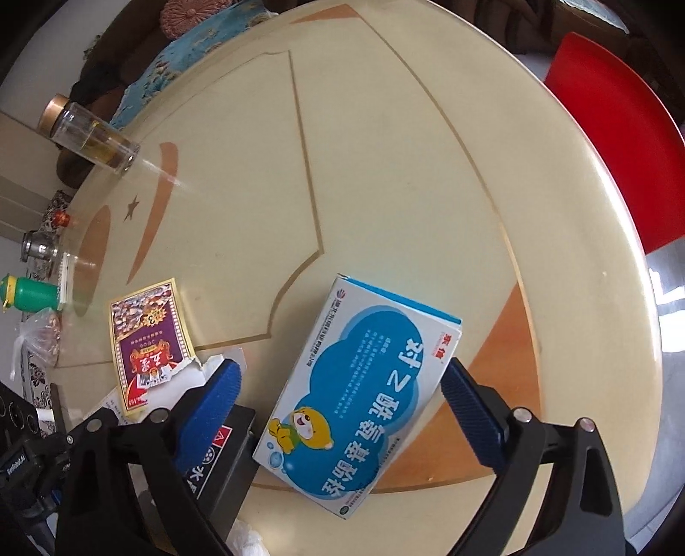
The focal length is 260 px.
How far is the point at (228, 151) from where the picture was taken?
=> 20.0 cm.
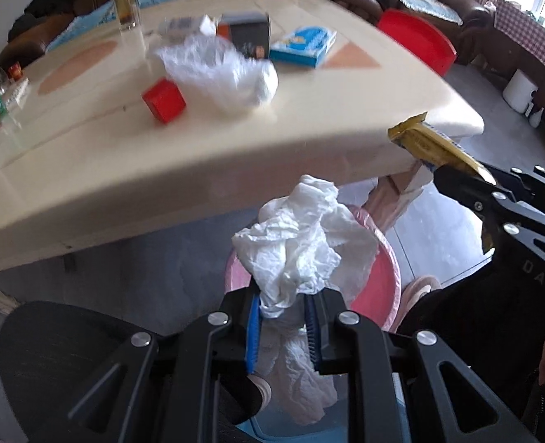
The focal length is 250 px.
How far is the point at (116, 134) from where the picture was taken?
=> 21.9 cm.
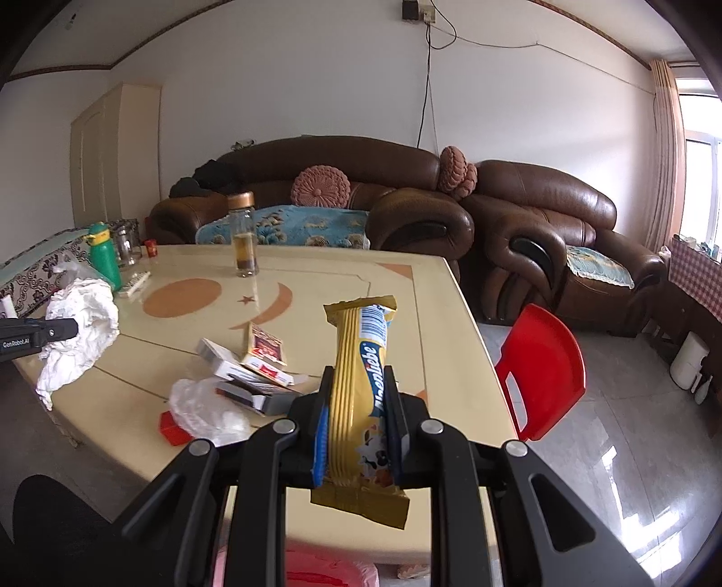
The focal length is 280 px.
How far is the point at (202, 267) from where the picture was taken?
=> 71.6 cm.
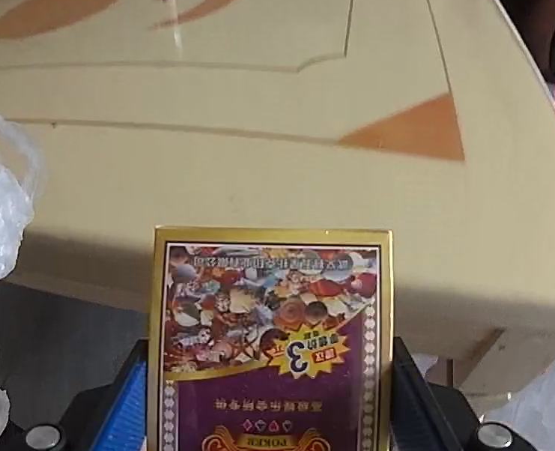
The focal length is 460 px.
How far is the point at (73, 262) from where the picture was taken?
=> 30.3 cm.
